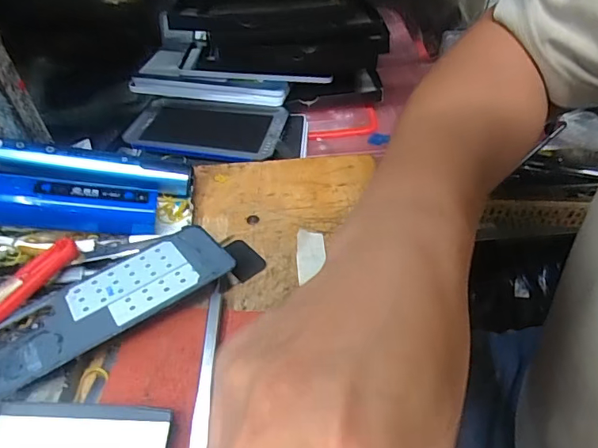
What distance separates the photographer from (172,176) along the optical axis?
15.98 inches

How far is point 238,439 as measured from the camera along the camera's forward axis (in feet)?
0.451

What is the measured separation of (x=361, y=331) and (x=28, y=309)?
268 mm

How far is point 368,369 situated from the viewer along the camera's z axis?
0.458 feet

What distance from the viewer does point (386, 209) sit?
0.202m

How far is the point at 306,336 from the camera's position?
0.157m

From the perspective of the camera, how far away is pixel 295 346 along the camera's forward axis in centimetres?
15.4

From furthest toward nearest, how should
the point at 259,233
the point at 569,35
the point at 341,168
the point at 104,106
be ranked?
the point at 104,106 → the point at 341,168 → the point at 259,233 → the point at 569,35

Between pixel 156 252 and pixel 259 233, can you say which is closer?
pixel 156 252

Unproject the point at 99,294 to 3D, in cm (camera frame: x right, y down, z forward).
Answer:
(-13.7, 4.8, 32.2)

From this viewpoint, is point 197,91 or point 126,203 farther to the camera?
point 197,91

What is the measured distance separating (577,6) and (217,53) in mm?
371

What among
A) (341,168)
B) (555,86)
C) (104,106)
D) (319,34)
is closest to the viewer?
(555,86)

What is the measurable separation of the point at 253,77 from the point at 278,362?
0.449 m

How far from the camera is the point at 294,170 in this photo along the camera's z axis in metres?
0.444

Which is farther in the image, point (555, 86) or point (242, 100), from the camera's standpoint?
point (242, 100)

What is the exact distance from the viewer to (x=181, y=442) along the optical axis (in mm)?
268

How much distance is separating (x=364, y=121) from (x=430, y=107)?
0.289m

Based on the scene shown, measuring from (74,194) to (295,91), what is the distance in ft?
0.949

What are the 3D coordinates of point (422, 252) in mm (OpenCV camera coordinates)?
(49, 11, 180)

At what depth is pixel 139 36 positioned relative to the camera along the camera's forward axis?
830mm

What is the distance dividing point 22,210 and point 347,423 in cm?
31.8

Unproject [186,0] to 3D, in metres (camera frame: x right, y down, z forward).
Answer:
(-0.133, -0.266, 0.552)
